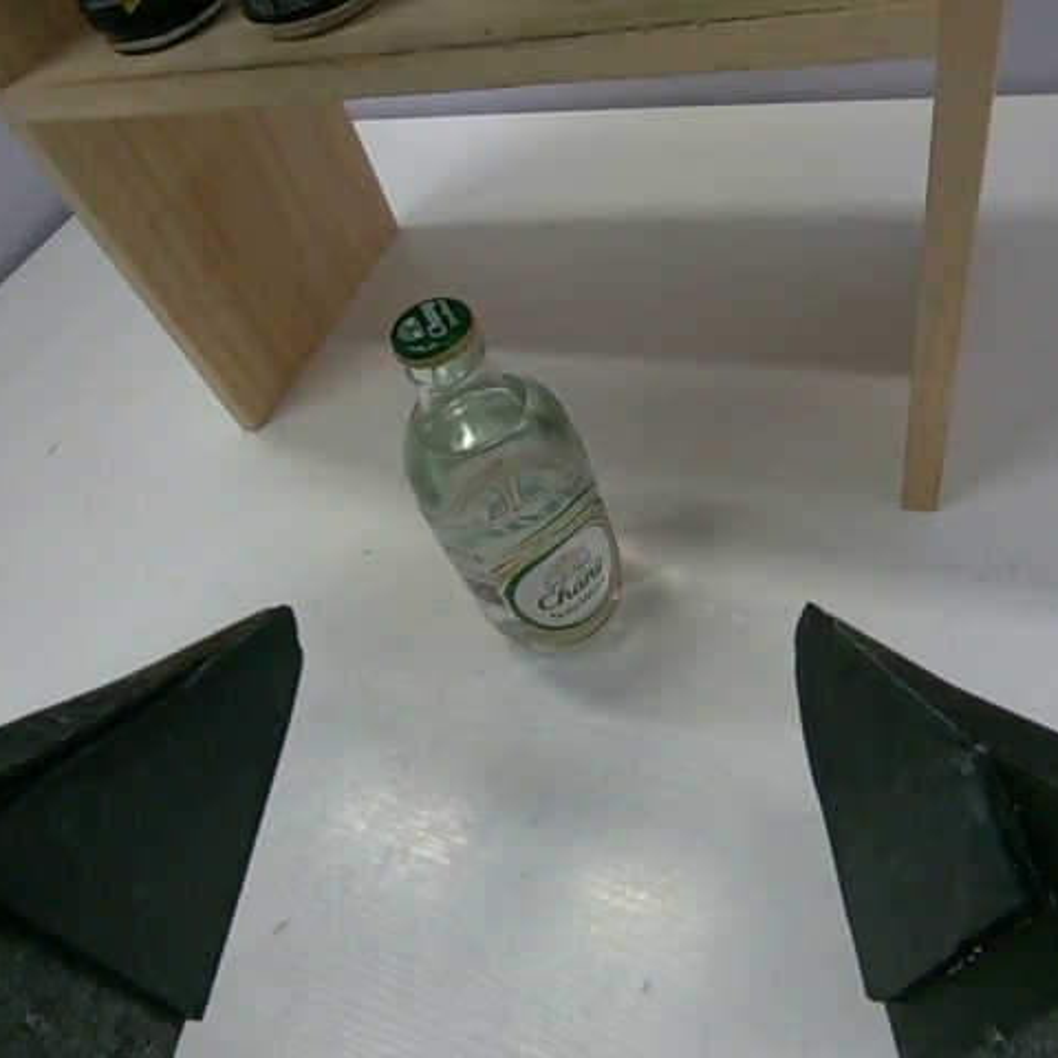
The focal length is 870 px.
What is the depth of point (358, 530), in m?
0.455
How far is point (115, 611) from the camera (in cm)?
46.3
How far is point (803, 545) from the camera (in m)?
0.382
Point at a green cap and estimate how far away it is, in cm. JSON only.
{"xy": [430, 336], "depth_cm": 26.3}
